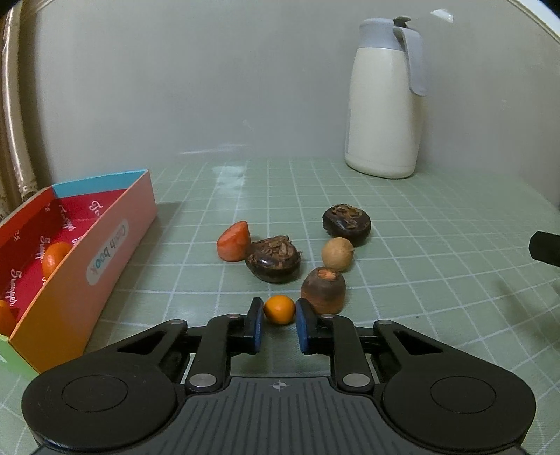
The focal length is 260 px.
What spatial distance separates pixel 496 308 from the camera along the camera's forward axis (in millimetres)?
157

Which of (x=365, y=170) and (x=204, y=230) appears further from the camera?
(x=365, y=170)

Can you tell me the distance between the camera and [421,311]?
167 mm

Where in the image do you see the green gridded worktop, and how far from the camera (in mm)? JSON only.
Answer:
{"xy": [420, 245], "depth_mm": 238}

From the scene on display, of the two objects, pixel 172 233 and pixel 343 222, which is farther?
pixel 172 233

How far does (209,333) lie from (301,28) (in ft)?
1.703

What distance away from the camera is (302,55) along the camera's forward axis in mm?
399

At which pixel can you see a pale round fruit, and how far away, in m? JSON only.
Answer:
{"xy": [338, 254], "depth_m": 0.194}

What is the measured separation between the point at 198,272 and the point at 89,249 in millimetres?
93

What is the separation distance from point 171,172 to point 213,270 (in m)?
0.300

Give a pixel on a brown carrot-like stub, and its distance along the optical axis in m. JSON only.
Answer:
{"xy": [324, 291], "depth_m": 0.159}

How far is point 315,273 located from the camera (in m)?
0.171

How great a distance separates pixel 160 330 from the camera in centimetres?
8.5

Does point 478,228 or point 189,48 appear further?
point 189,48

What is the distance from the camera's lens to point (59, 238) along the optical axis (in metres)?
0.247

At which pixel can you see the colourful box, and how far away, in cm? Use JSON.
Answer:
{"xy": [116, 242], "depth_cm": 19.4}

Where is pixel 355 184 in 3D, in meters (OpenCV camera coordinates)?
(0.112, -0.084, 0.371)

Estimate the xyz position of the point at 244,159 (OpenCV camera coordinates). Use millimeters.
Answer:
(-67, -156, 479)

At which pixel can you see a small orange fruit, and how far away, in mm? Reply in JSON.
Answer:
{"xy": [279, 310], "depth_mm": 154}

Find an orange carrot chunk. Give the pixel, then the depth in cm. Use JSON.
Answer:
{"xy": [233, 242], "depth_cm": 21.3}

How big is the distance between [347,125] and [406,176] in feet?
0.437

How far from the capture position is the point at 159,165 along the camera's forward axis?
0.509m

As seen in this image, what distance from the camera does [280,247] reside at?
195 mm
